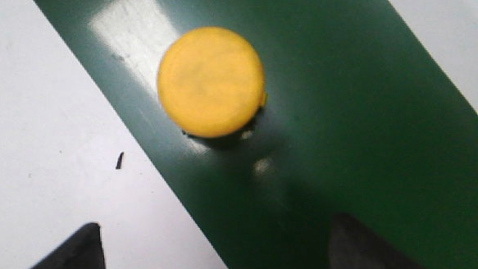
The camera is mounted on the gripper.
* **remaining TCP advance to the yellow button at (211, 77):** 3.5 cm
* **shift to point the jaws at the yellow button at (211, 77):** 0.4 cm left and 4.3 cm up
